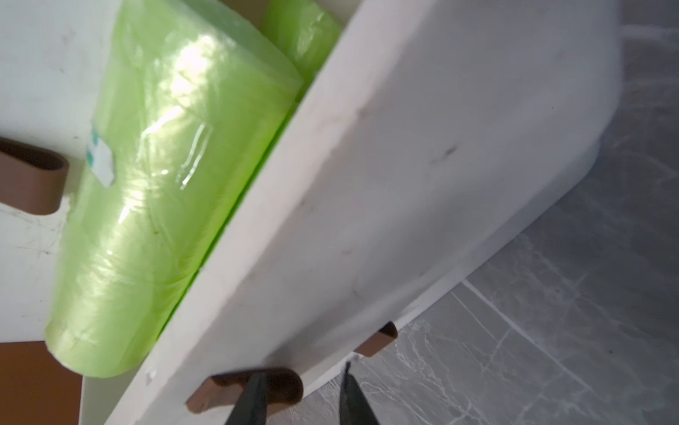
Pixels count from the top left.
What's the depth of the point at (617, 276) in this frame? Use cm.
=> The camera is 13.8 centimetres from the point at (617, 276).
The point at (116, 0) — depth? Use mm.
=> Close to 82 millimetres.
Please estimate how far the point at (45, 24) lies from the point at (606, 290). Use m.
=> It's about 0.222 metres.
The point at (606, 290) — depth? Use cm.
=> Roughly 13.9 centimetres.
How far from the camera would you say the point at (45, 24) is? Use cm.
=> The depth is 7.7 centimetres.
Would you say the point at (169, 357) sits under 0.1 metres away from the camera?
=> Yes.
